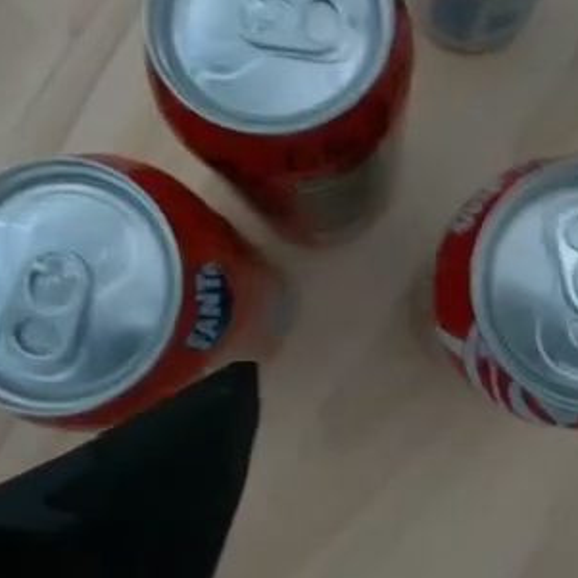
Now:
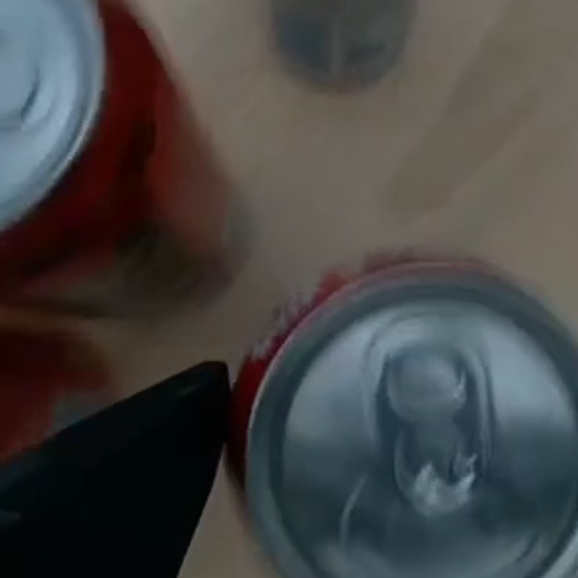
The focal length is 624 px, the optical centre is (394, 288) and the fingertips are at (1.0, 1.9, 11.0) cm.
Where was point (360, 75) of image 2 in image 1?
[491, 42]
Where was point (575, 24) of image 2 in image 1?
out of view
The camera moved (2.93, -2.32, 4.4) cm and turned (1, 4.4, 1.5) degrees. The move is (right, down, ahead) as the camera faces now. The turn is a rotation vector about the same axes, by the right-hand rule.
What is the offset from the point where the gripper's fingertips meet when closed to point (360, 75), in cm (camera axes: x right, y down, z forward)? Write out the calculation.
Match in image 1: (491, 42)
Lens distortion: small
Corrected for the turn = (491, 42) rotated by (-1, -4.4, -1.5) degrees = (436, 55)
Shift in x = 436 - 360 = 76 px
Pixels from centre = 436 - 394 = 42 px
Depth = (focal length * move right - pixels from centre * move ahead) / shift = (624 * 2.93 - 42 * 4.4) / 76 = (1828.32 - 184.8) / 76 = 1643.52 / 76 = 21.6 cm
Right of the camera = (x - centre x) * depth / focal length = (360 - 394) * 21.6 / 624 = -1.2 cm
Down from the camera = (y - centre y) * depth / focal length = (75 - 288) * 21.6 / 624 = -7.4 cm
Offset = (right, down, depth) - fingertips = (-1.2, -7.4, 21.6) - (1.0, 1.9, 11.0) = (-2.2, -9.3, 10.6) cm
Would closing now pinch that exact spot? no
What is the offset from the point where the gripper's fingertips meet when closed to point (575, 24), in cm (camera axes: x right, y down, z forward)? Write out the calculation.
Match in image 1: out of view, so can't triangulate
Depth by eye ~ 22.6 cm
Right of the camera = (x - centre x) * depth / focal length = (575 - 394) * 22.6 / 624 = 6.6 cm
Down from the camera = (y - centre y) * depth / focal length = (24 - 288) * 22.6 / 624 = -9.6 cm
Offset = (right, down, depth) - fingertips = (6.6, -9.6, 22.6) - (1.0, 1.9, 11.0) = (5.6, -11.5, 11.6) cm
Would closing now pinch that exact spot? no
